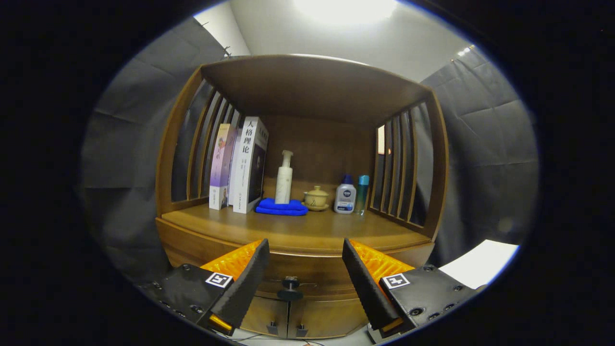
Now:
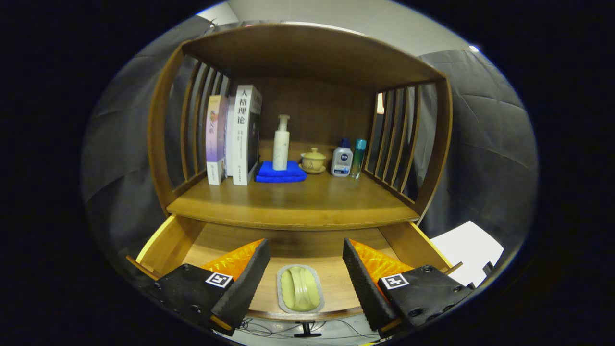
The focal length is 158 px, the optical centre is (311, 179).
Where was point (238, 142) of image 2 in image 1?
[241, 168]
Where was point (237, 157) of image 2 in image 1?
[239, 185]
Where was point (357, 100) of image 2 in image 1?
[357, 138]
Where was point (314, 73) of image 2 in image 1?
[315, 113]
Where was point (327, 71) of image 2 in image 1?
[326, 110]
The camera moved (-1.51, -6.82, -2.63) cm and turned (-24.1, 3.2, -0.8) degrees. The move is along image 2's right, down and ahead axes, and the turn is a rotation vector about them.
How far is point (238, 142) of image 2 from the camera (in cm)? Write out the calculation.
Same point in image 1: (241, 168)
Lens distortion: too large to triangulate
Depth by eye ≈ 30.8 cm
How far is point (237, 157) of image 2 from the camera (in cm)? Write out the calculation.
Same point in image 1: (239, 185)
Lens distortion: too large to triangulate
Depth by eye ≈ 32.0 cm
